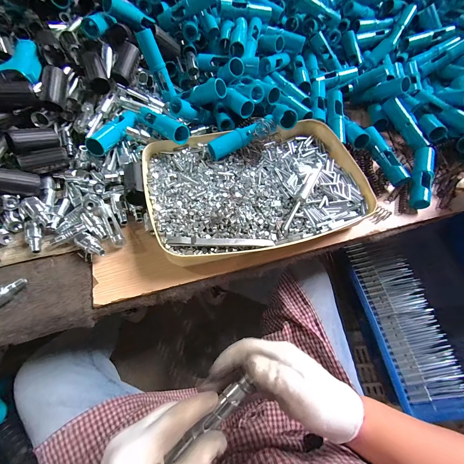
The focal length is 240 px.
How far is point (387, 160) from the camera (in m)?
0.420
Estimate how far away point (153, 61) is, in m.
0.436
